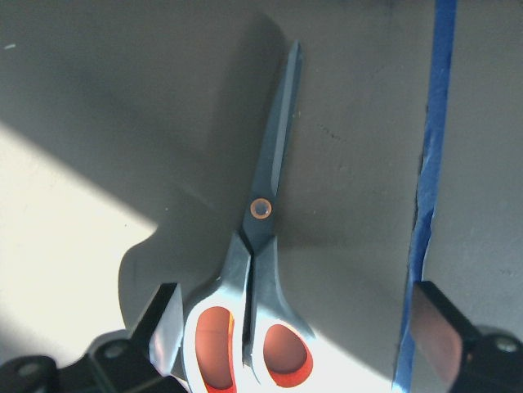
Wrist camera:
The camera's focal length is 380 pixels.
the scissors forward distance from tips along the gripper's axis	1.4 in
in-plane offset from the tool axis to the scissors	left by 1.0 in and down by 1.4 in
